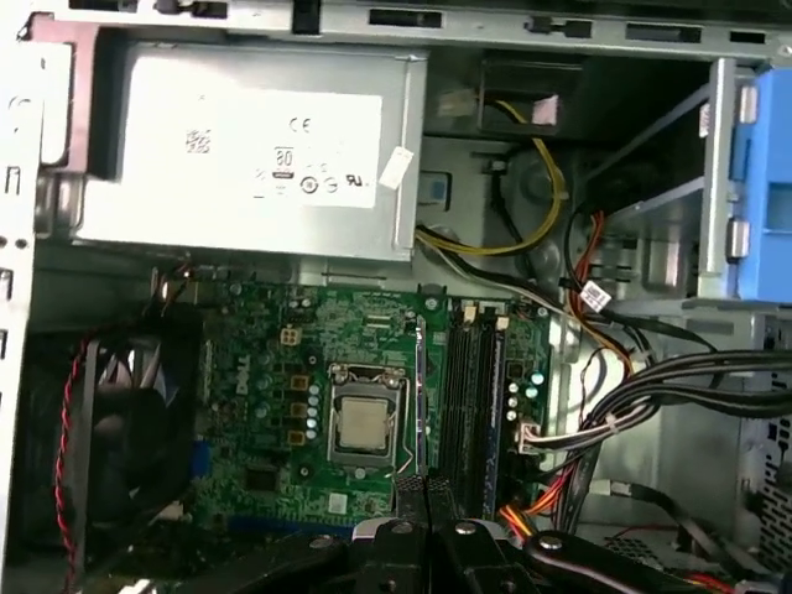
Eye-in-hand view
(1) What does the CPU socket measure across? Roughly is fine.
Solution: 0.05 metres
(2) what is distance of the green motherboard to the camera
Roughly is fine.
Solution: 0.33 metres
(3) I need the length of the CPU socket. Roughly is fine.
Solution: 0.07 metres
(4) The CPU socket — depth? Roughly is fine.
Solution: 0.32 metres
